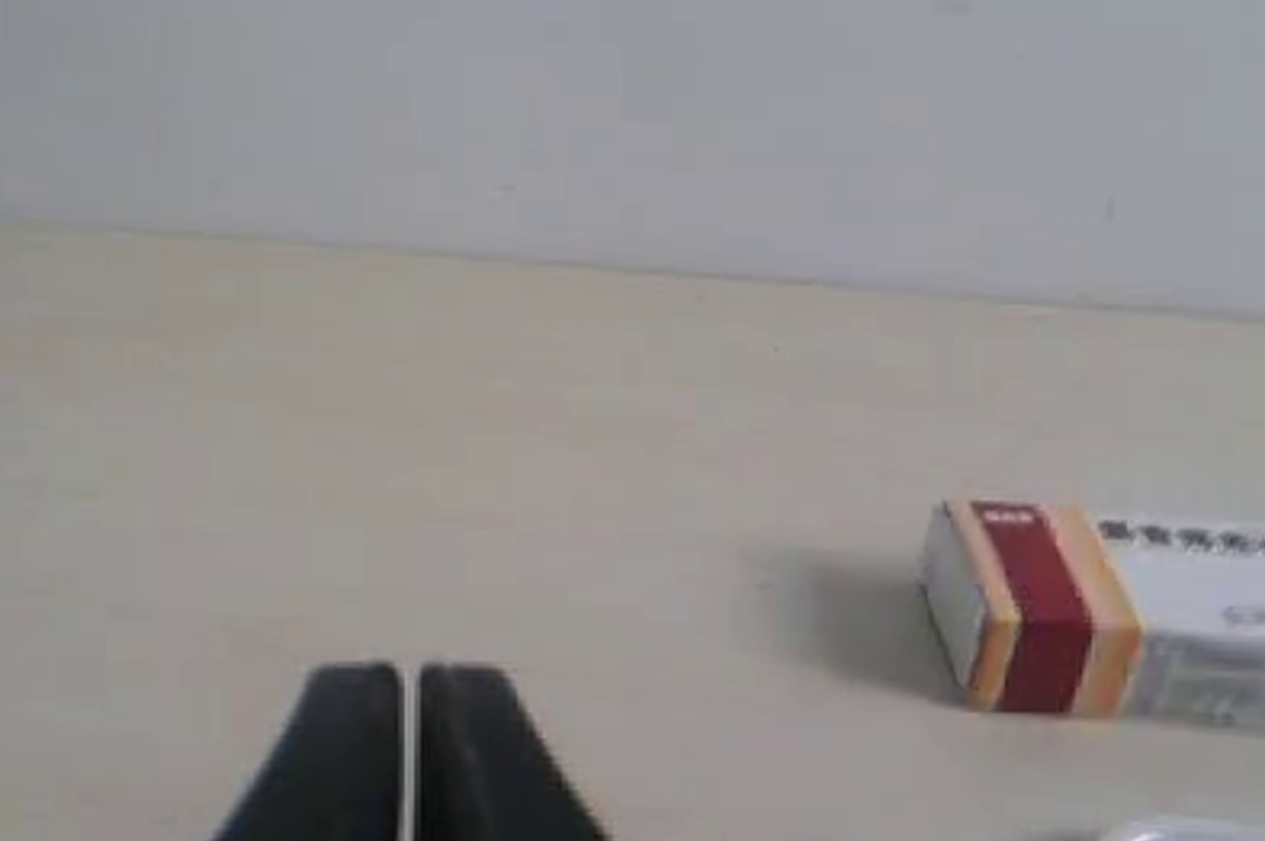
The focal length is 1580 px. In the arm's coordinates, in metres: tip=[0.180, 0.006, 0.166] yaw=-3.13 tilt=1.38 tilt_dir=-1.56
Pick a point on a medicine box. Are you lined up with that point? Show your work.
Medicine box: pixel (1176, 611)
Spot straight below the gripper: below the image
Error right in the image ~ 0.215 m
Error up in the image ~ 0.253 m
Image right, in the arm's axes = (cos(yaw), sin(yaw)) = (cos(-3.13), sin(-3.13)) = (-1.000, -0.012)
Image up, in the arm's axes = (-sin(yaw), cos(yaw)) = (0.012, -1.000)
Move = error right * image right + error up * image up = 0.215 * (-1.000, -0.012) + 0.253 * (0.012, -1.000) = (-0.212, -0.256) m
Goal = tip + move = (0.180, 0.006) + (-0.212, -0.256) = (-0.032, -0.250) m
Distance to move = sqrt((-0.212)**2 + (-0.256)**2) = 0.332 m
Lined up (within 0.02 m)? 0.332 >= 0.02, so no
